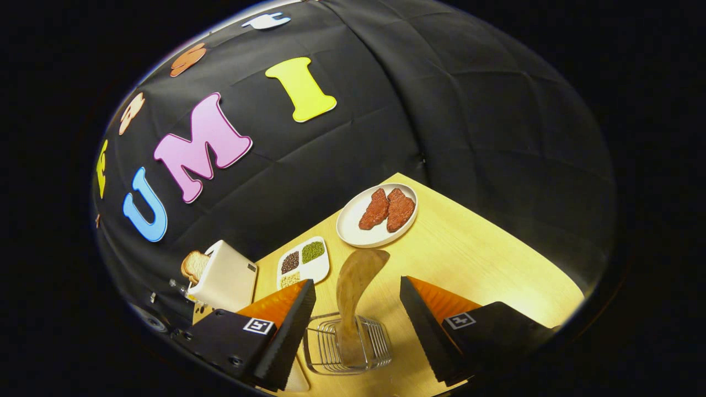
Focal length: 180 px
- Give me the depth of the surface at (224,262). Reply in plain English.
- Somewhere near 357 mm.
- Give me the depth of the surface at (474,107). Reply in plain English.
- Somewhere near 450 mm.
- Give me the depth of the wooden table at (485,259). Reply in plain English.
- Somewhere near 207 mm.
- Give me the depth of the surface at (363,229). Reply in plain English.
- Somewhere near 393 mm.
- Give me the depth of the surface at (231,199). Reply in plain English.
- Somewhere near 509 mm.
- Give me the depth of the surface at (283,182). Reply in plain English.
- Somewhere near 567 mm.
